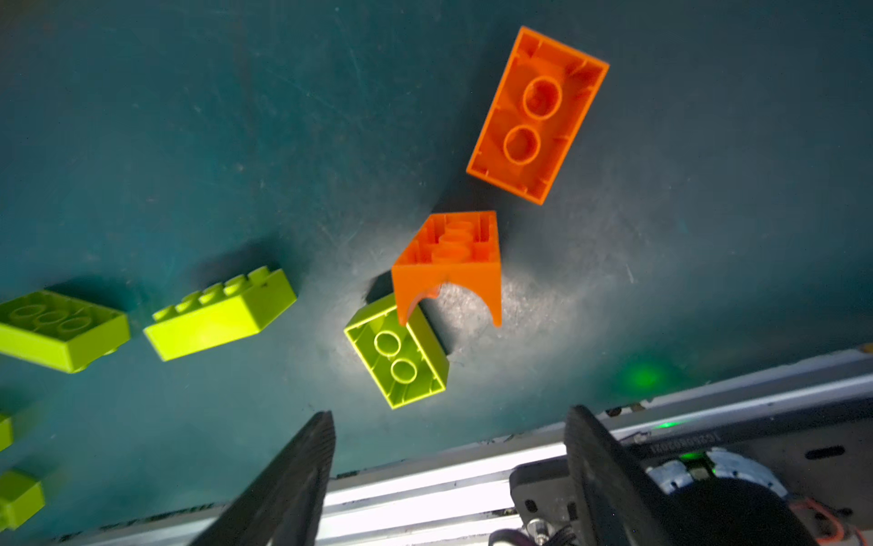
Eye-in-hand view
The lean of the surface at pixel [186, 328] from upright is 90°.
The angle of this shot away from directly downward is 24°.
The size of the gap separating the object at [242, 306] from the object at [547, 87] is 4.4 in.
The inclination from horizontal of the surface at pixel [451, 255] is 85°.
